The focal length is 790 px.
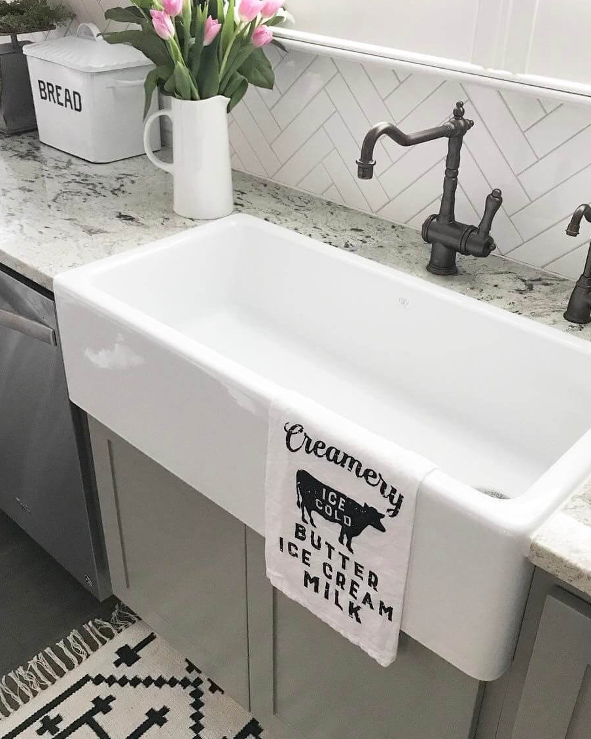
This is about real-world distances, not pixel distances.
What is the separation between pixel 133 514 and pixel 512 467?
0.74 m

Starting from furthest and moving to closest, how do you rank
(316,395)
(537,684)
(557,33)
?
(316,395)
(557,33)
(537,684)

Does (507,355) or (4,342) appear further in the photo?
(4,342)

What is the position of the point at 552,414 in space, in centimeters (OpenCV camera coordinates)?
(42, 7, 129)

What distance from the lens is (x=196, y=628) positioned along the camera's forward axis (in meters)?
1.58

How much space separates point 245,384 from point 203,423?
142 millimetres

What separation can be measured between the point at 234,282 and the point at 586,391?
2.59 ft

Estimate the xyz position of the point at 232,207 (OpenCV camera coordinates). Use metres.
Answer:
(-0.14, -0.36, 1.73)

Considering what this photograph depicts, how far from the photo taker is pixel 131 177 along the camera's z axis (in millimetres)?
1912

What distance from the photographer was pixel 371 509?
3.24ft

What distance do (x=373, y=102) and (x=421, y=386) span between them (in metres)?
0.61

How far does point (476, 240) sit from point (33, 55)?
4.10ft

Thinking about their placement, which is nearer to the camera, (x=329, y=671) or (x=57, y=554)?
(x=329, y=671)

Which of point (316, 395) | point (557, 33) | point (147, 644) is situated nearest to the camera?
point (557, 33)

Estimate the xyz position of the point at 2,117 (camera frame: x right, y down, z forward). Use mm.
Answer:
(-771, -664, 2095)

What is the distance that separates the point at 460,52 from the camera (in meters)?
1.39

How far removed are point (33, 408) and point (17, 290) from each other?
11.3 inches

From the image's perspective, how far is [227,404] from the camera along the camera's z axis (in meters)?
1.14

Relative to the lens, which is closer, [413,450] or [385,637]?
[385,637]

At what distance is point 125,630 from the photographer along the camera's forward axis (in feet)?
6.20

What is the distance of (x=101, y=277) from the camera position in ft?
4.71

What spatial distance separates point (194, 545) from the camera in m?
1.44

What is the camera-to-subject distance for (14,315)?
5.11ft
